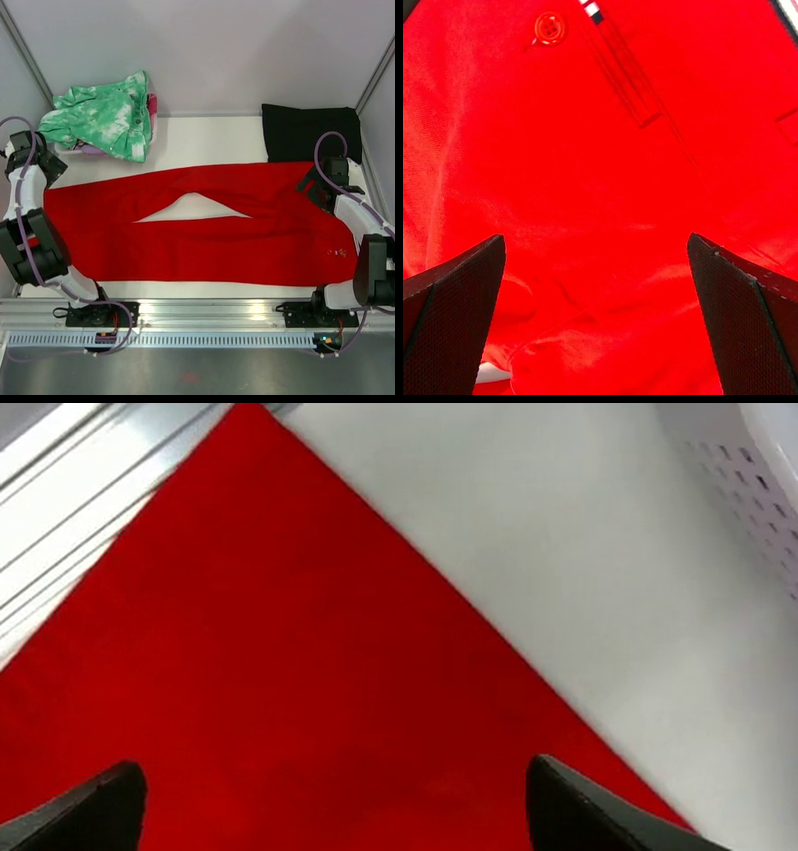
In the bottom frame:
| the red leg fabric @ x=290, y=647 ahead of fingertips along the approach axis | 10 cm |
